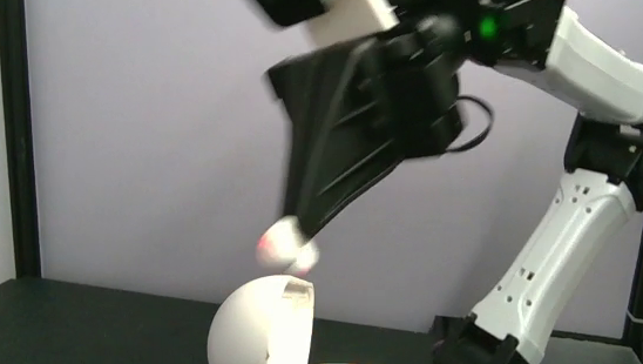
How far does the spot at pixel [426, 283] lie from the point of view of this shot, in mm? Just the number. 807
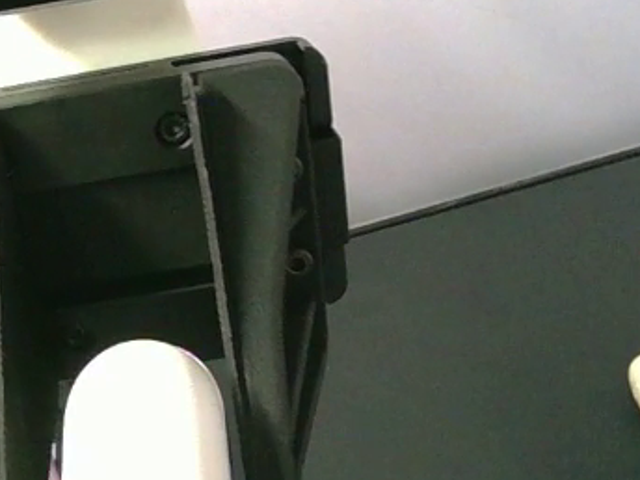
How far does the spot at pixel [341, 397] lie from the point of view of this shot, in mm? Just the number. 593
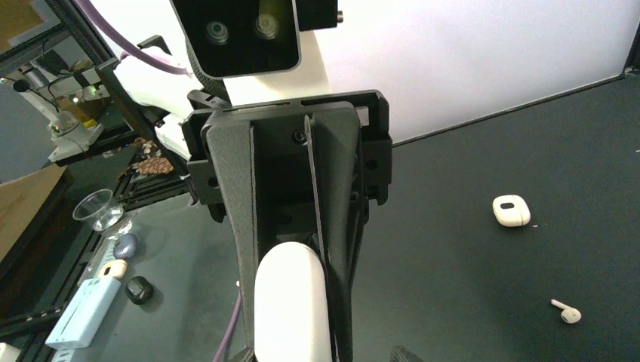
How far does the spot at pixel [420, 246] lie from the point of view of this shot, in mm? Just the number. 505
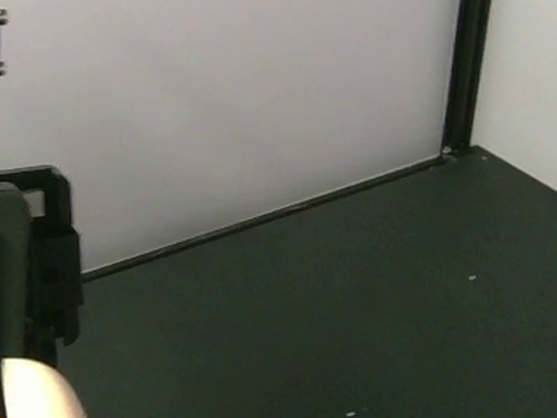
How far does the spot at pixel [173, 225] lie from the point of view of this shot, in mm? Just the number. 827
